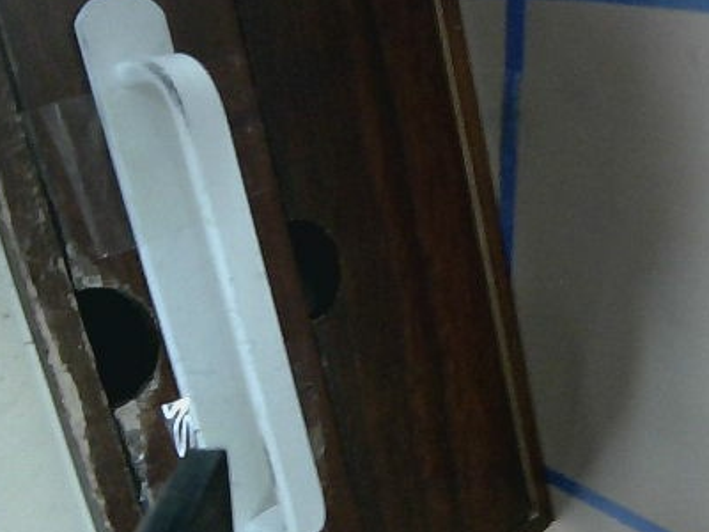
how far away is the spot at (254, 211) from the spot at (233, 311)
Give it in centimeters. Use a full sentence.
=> Taking depth into account, the spot at (233, 311) and the spot at (254, 211) are 5.5 cm apart.
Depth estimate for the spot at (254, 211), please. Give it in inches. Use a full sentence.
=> The range from the camera to the spot at (254, 211) is 11.5 in.
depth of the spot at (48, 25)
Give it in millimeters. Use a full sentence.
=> Along the camera's viewing axis, the spot at (48, 25) is 245 mm out.
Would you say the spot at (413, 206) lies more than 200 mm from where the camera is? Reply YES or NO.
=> YES.
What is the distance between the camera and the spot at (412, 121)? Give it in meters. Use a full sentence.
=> From the lens, the spot at (412, 121) is about 0.339 m away.
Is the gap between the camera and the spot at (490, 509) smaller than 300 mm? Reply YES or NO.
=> NO.
